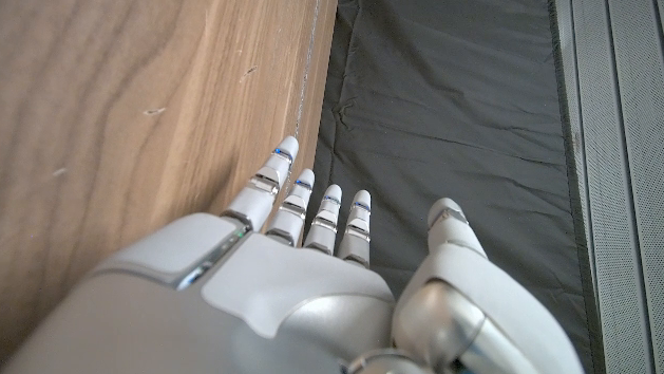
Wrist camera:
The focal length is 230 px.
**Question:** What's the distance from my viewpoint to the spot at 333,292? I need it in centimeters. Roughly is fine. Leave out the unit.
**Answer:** 6

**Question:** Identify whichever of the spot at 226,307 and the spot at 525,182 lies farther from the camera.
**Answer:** spot at 525,182

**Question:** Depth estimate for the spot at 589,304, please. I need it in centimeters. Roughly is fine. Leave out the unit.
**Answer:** 61

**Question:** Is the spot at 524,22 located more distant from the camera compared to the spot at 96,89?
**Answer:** yep

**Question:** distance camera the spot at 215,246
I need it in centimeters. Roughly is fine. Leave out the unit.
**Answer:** 7

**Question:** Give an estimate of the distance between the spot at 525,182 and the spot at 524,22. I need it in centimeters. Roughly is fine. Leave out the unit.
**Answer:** 59

